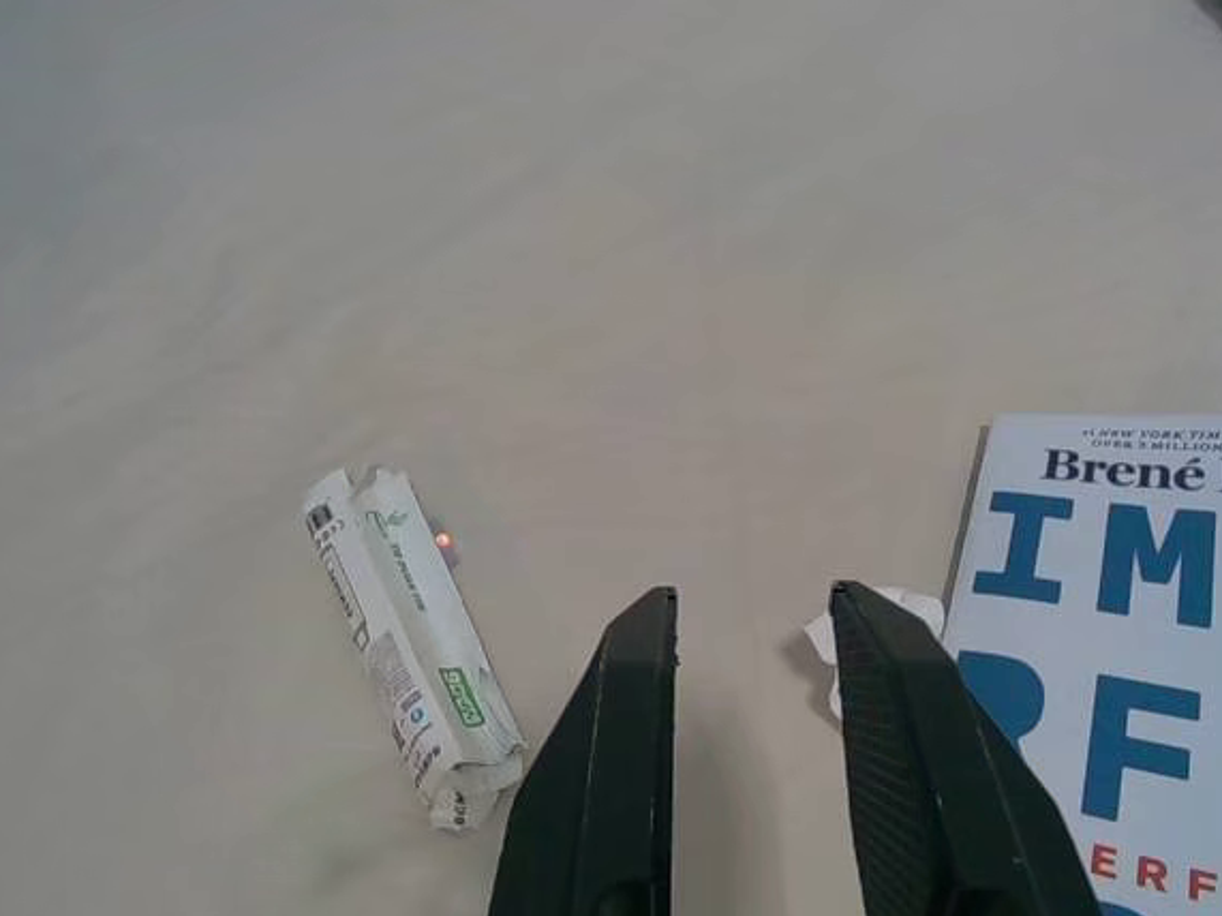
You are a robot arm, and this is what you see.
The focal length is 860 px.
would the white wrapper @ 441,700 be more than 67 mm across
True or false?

False.

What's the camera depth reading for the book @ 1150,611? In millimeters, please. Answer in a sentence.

The camera is separated from the book @ 1150,611 by 241 mm.

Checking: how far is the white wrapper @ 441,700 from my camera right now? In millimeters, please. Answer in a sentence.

The white wrapper @ 441,700 has a depth from the camera of 263 mm.

